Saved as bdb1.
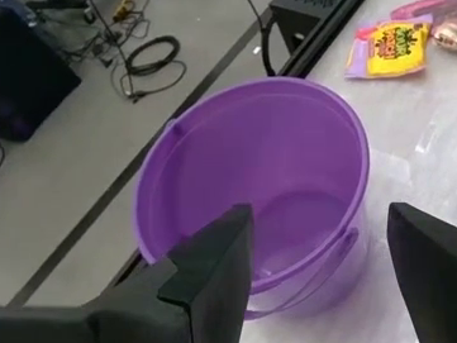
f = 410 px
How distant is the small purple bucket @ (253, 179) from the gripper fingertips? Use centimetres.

22.3

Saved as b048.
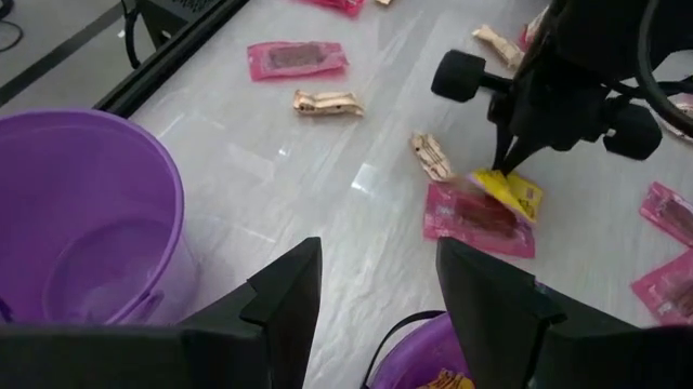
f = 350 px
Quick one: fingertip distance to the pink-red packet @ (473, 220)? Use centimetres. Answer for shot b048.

25.4

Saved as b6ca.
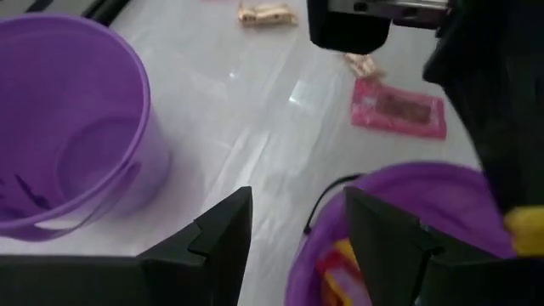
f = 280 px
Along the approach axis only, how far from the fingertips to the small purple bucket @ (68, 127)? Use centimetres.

15.7

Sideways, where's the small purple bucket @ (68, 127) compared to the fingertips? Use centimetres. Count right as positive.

-20.8

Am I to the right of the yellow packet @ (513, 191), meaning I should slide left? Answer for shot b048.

no

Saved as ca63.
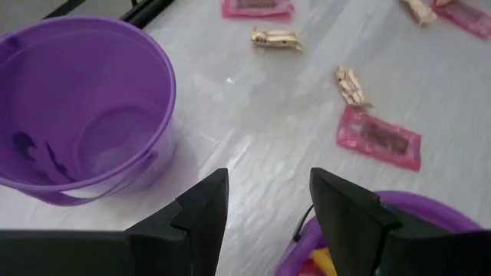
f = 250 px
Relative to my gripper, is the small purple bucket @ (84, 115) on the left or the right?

left

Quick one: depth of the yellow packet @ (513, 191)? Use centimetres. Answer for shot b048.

35.4

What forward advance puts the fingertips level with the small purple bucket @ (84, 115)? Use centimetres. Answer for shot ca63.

16.6

